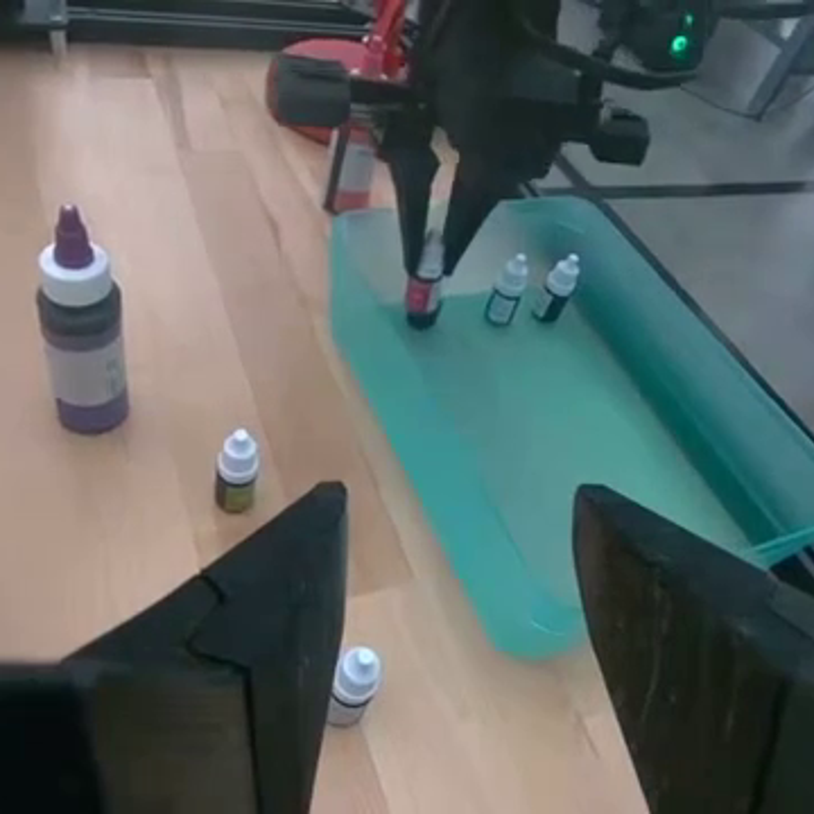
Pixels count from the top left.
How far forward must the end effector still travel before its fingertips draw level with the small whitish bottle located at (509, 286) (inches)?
14.1
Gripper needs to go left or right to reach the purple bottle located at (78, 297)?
left
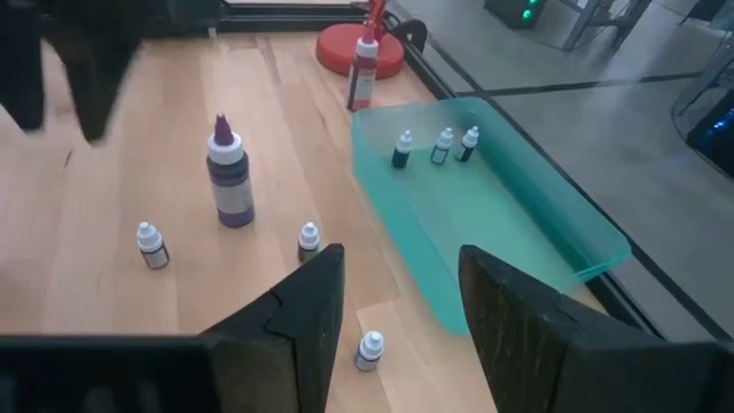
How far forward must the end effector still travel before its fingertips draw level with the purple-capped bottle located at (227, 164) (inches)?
8.1
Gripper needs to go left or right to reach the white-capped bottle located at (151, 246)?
left
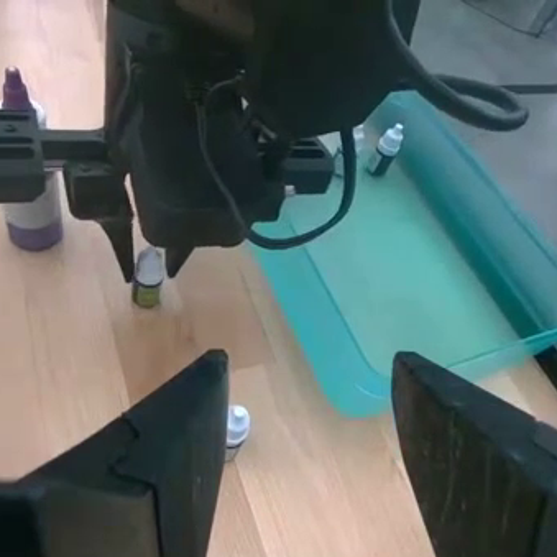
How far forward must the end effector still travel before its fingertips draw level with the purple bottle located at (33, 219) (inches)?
9.0
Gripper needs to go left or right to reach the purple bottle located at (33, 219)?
left
